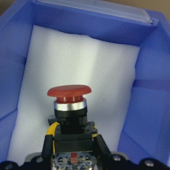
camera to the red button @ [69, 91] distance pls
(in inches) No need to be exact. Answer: 6
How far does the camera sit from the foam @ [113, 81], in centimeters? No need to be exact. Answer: 24
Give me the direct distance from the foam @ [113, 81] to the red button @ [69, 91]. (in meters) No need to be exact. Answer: 0.12
